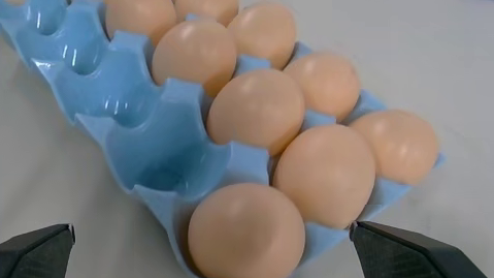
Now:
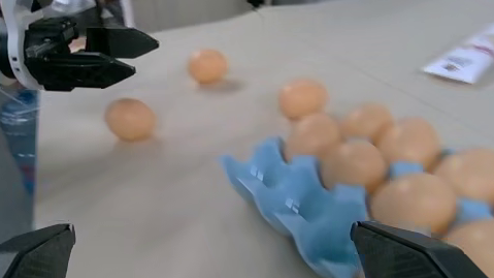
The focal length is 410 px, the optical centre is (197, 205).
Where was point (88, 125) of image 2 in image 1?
out of view
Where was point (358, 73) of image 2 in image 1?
out of view
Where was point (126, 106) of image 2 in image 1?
out of view
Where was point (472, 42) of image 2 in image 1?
out of view
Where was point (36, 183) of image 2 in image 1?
out of view
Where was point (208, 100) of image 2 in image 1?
out of view
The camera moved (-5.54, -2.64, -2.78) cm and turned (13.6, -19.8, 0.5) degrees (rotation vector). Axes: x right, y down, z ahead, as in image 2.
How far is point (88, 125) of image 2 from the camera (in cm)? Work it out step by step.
Match in image 1: out of view, so can't triangulate
Depth by eye ≈ 46.5 cm
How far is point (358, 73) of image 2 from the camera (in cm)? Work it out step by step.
Match in image 1: out of view, so can't triangulate
Depth by eye ≈ 51.3 cm
